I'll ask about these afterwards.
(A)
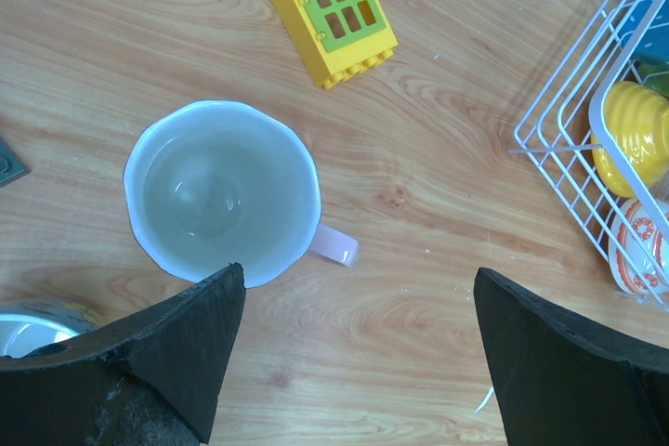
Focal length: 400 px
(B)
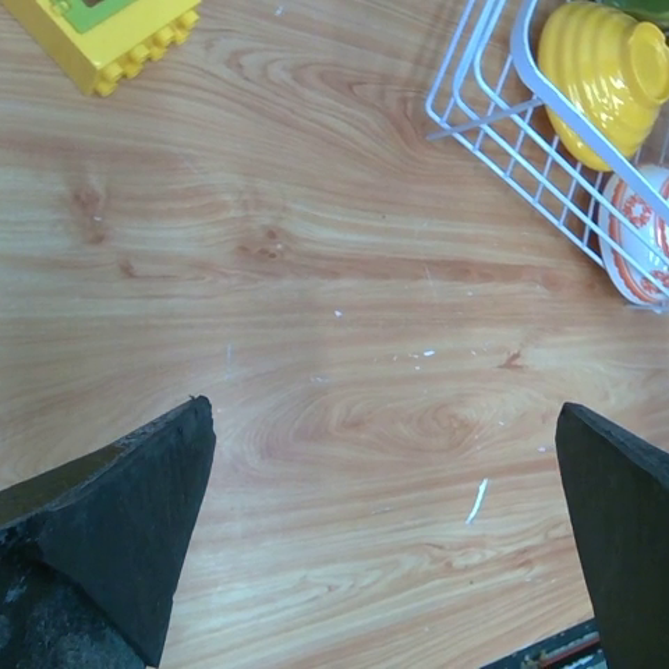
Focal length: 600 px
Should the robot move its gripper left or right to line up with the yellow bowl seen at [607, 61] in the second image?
right
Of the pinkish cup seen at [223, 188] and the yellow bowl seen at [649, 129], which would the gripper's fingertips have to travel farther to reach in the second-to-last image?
yellow bowl
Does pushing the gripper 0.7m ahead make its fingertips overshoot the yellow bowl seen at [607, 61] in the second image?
Yep
